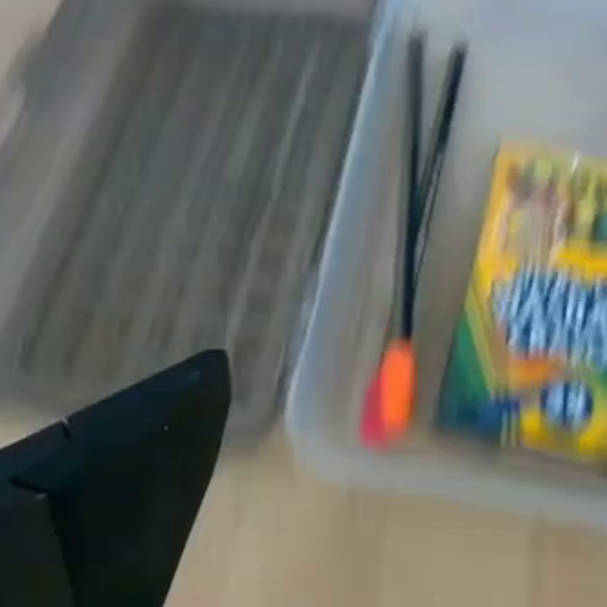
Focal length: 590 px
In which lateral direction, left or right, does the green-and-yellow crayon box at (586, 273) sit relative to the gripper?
right
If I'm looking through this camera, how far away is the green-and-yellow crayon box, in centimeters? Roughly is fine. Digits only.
18
